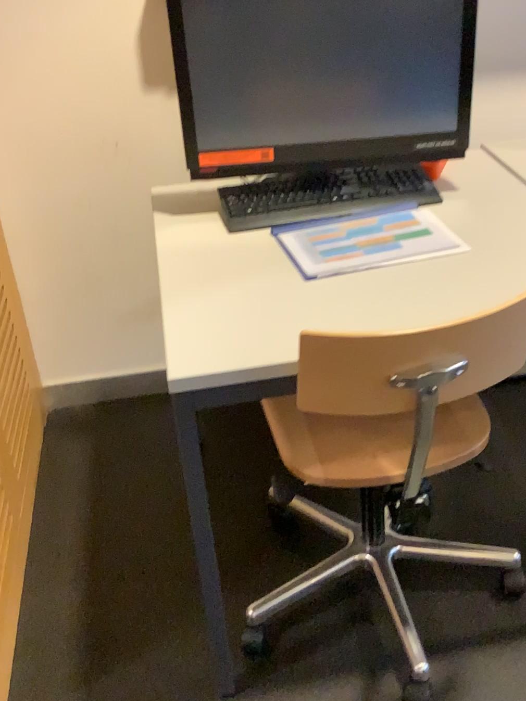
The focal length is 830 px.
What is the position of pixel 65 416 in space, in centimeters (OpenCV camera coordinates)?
(-56, 19, 243)

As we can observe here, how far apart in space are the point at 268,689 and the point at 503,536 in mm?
610

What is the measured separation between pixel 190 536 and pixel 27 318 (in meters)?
1.09

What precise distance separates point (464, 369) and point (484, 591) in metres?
0.73

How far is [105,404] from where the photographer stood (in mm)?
2450

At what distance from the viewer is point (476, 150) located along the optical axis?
202 cm

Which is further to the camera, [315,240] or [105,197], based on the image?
[105,197]

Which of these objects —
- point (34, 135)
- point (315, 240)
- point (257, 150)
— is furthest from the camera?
point (34, 135)

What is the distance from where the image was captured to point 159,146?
2112 mm

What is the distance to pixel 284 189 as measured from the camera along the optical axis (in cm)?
172

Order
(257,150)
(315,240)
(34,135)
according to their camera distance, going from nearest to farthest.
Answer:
(315,240), (257,150), (34,135)

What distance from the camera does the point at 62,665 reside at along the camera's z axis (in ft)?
5.59

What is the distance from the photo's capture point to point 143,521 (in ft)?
6.62

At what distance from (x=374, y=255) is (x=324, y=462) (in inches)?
14.9

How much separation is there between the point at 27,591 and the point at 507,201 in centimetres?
132

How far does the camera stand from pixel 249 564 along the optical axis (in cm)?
187

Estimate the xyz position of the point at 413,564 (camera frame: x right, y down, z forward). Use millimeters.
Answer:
(331, 468, 1842)

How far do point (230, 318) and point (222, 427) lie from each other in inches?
39.3

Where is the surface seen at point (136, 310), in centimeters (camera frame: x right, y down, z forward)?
(-36, -11, 236)

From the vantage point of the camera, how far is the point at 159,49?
199cm

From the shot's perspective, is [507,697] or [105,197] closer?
[507,697]

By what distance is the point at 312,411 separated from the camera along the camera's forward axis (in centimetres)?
126
